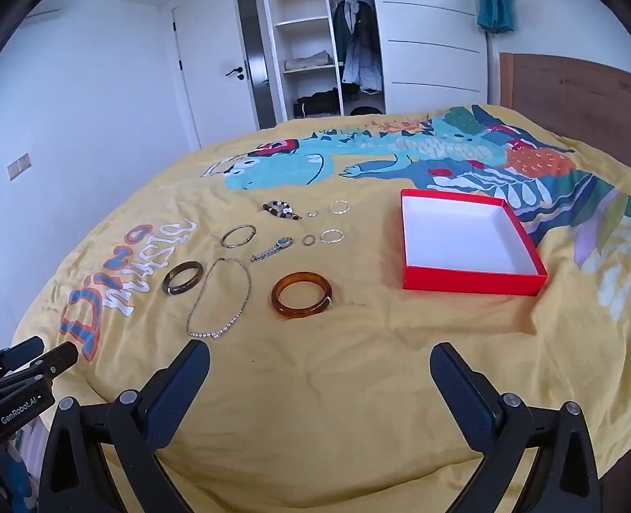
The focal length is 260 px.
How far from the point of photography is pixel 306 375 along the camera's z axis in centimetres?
23.6

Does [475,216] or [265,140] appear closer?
[475,216]

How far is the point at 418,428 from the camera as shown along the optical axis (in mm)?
176

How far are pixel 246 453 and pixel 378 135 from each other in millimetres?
991

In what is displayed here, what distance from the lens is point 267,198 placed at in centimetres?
55.7

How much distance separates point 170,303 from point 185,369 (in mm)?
311

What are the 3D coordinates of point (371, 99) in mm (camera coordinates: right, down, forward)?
(428, -1227, 1725)

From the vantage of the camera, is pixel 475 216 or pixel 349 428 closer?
pixel 349 428

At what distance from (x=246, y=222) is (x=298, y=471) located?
0.434 metres

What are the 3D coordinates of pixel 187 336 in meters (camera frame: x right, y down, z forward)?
(-0.161, 0.098, 0.286)

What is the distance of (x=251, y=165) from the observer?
2.548 feet

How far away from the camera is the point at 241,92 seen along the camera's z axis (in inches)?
65.51

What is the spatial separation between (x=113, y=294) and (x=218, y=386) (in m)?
0.298

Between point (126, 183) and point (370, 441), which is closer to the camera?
point (370, 441)

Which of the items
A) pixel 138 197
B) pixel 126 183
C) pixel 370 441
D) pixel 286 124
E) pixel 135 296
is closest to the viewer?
pixel 370 441

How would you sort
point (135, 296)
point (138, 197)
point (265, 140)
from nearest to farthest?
point (135, 296) < point (138, 197) < point (265, 140)

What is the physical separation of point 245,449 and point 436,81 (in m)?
1.877

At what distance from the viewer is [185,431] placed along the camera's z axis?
18.9cm

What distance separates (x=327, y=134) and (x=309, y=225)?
624 millimetres

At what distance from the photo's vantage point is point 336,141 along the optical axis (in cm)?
85.1

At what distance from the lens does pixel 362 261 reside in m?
0.361

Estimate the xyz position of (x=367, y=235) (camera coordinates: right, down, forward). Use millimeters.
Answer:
(83, -34, 407)

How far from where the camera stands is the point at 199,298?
1.115ft
